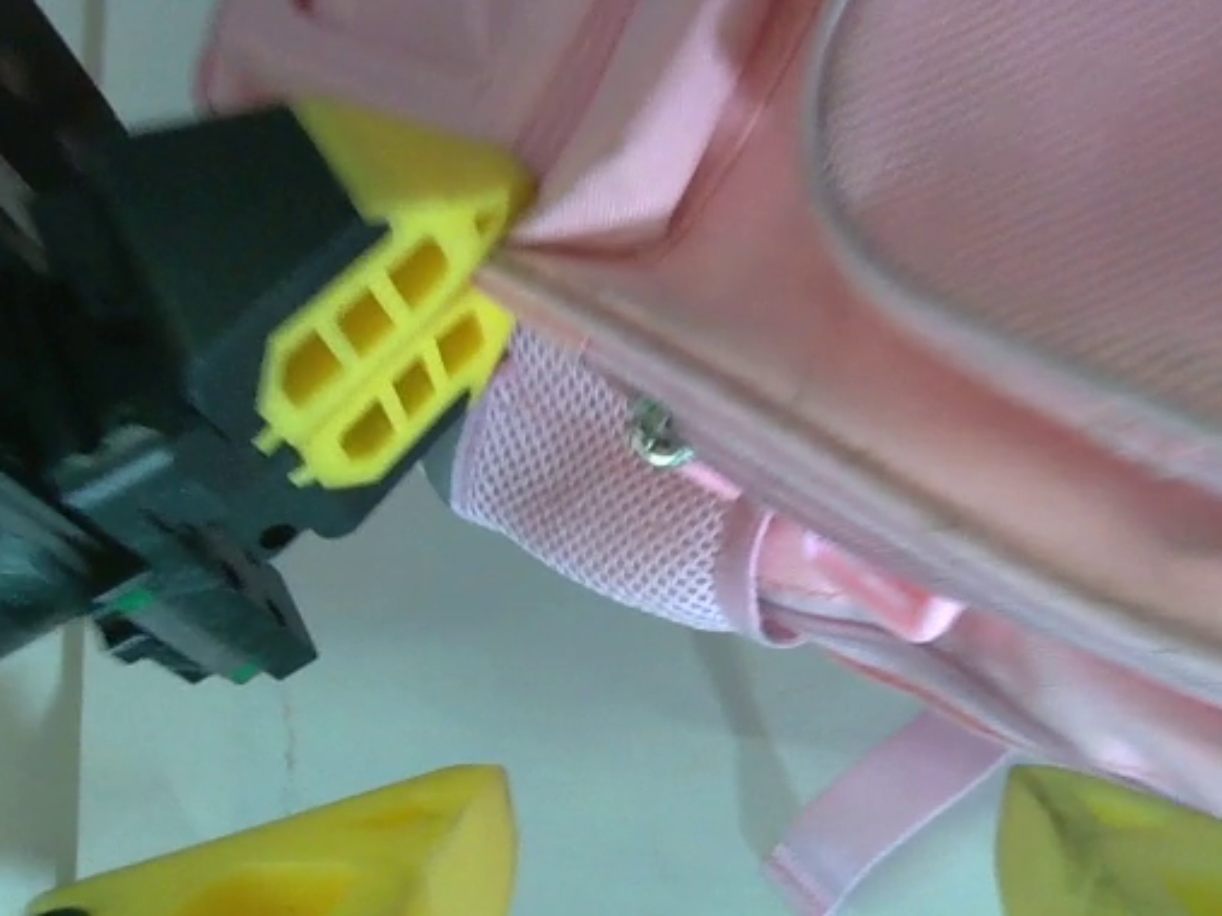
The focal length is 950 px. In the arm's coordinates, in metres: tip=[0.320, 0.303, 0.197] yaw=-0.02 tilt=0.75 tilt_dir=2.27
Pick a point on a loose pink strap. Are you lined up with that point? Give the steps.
Loose pink strap: at (907, 811)
Spot straight below the gripper: (1029, 688)
Gap right in the image ≈ -0.058 m
Gap up in the image ≈ -0.050 m
Image right, in the arm's axes = (cos(yaw), sin(yaw)) = (cos(-0.02), sin(-0.02)) = (1.000, -0.020)
Image up, in the arm's axes = (-sin(yaw), cos(yaw)) = (0.020, 1.000)
Move = gap right × image right + gap up × image up = -0.058 × (1.000, -0.020) + (-0.050) × (0.020, 1.000) = (-0.059, -0.049) m
Goal = tip + move = (0.320, 0.303) + (-0.059, -0.049) = (0.261, 0.254) m
Distance to move = √((-0.059)² + (-0.049)²) = 0.077 m
Lined up (within 0.02 m)? 0.077 ≥ 0.02, so no
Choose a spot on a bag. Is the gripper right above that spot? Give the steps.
Bag: at (1138, 261)
Spot straight below the gripper: (1029, 688)
Gap right in the image ≈ 0.028 m
Gap up in the image ≈ 0.068 m
Image right, in the arm's axes = (cos(yaw), sin(yaw)) = (cos(-0.02), sin(-0.02)) = (1.000, -0.020)
Image up, in the arm's axes = (-sin(yaw), cos(yaw)) = (0.020, 1.000)
Move = gap right × image right + gap up × image up = 0.028 × (1.000, -0.020) + 0.068 × (0.020, 1.000) = (0.029, 0.067) m
Goal = tip + move = (0.320, 0.303) + (0.029, 0.067) = (0.349, 0.370) m
Distance to move = √(0.029² + 0.067²) = 0.073 m
Lined up (within 0.02 m)? 0.073 ≥ 0.02, so no
